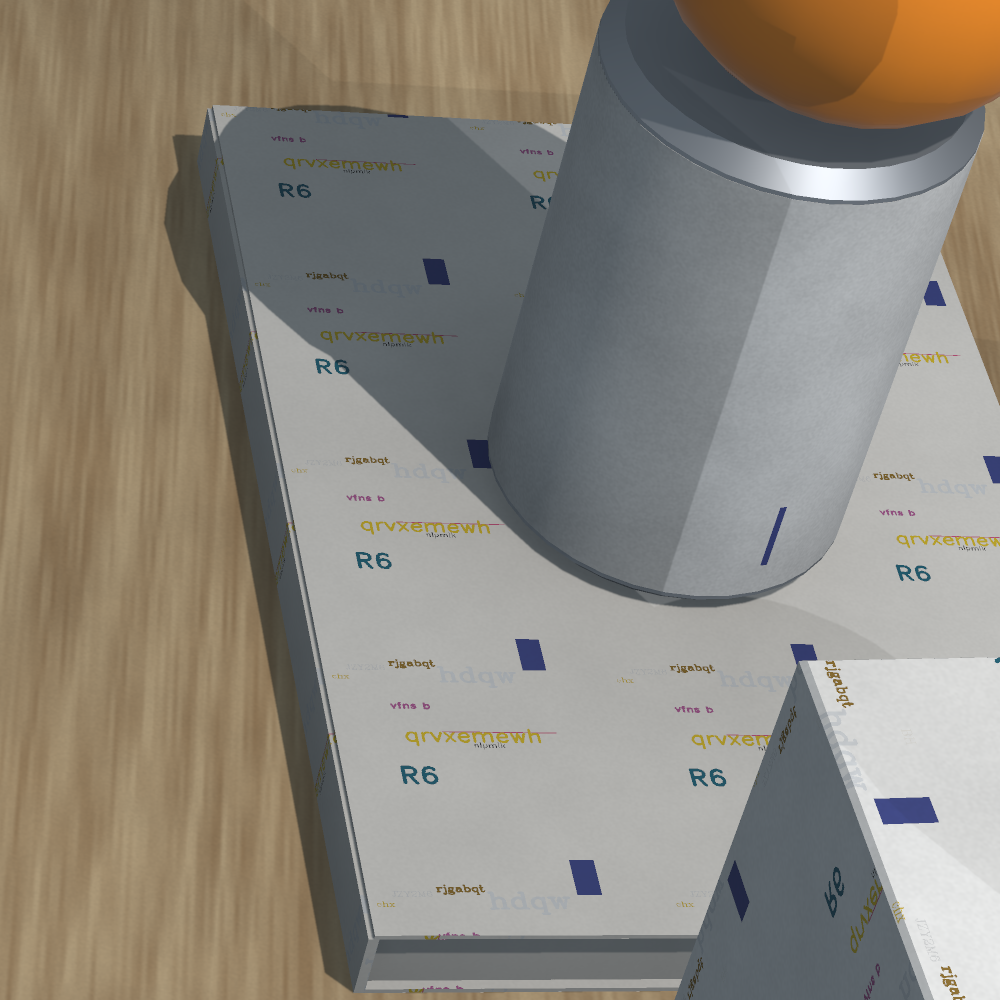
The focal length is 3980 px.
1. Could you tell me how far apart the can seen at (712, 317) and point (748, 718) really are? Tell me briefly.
Approximately 0.083 m.
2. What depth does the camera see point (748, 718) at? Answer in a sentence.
The depth is 0.765 m.
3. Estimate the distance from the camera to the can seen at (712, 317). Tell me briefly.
Depth: 0.732 m.
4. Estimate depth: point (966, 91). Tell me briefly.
Roughly 0.694 m.
